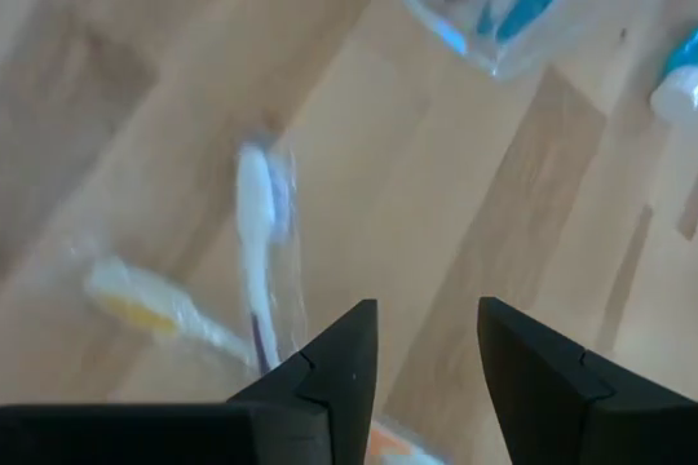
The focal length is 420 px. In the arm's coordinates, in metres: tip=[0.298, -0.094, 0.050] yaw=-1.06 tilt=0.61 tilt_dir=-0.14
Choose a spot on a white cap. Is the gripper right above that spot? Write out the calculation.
White cap: at (677, 98)
Going straight down, the gripper lands at: (362, 302)
Gap right in the picture ≈ 0.177 m
Gap up in the picture ≈ 0.109 m
Picture right, in the arm's axes = (cos(yaw), sin(yaw)) = (cos(-1.06), sin(-1.06)) = (0.489, -0.872)
Picture up, in the arm's axes = (-sin(yaw), cos(yaw)) = (0.872, 0.489)
Move = gap right * picture right + gap up * picture up = 0.177 * (0.489, -0.872) + 0.109 * (0.872, 0.489) = (0.182, -0.101) m
Target = tip + move = (0.298, -0.094) + (0.182, -0.101) = (0.480, -0.195) m
Length of the move = sqrt(0.182^2 + (-0.101)^2) = 0.208 m
Lined up (within 0.02 m)? 0.208 >= 0.02, so no
